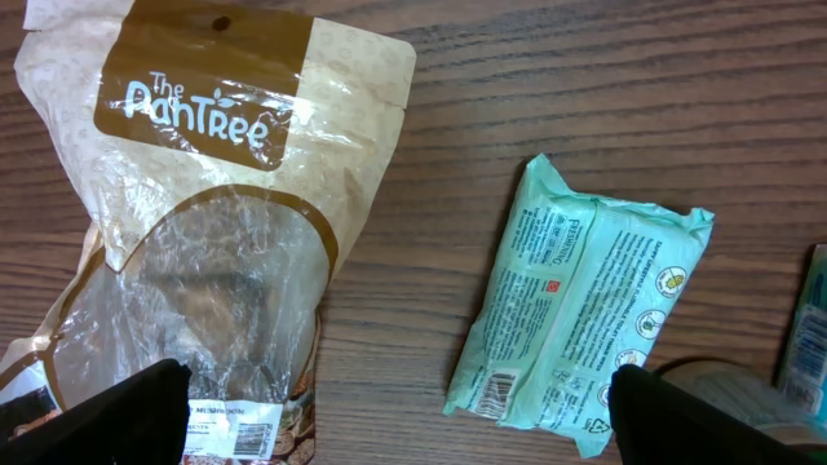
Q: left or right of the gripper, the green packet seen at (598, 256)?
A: right
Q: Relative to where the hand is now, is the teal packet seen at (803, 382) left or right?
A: right
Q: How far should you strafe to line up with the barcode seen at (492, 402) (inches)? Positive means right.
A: +1.5
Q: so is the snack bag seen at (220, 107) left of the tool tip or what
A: Yes
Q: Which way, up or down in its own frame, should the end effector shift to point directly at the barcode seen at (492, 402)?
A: down
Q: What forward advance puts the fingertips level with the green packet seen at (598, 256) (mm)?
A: 76
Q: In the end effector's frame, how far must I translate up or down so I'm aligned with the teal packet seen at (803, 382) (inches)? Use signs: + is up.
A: -2.7
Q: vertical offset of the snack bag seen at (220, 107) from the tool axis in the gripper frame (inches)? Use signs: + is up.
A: +1.9
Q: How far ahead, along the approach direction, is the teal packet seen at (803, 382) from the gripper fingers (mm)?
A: 71
